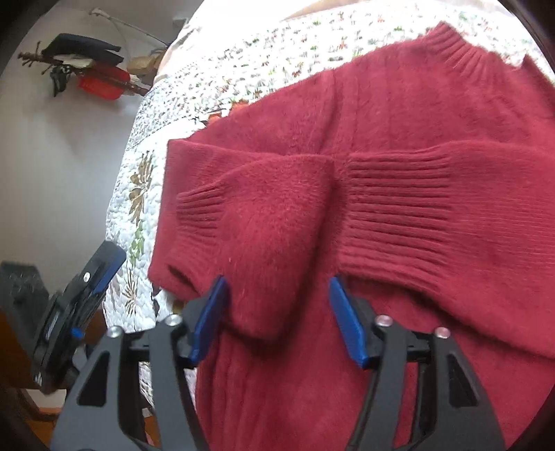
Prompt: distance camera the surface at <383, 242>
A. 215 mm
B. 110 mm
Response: B

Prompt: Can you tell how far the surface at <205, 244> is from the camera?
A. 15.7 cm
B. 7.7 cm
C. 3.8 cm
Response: A

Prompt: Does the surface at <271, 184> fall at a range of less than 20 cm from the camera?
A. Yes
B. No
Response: A

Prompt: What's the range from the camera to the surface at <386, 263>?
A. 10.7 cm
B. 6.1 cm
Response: A

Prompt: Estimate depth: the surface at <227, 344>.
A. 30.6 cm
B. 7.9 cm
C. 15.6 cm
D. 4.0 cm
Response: C

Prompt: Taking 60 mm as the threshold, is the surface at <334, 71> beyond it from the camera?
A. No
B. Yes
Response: B

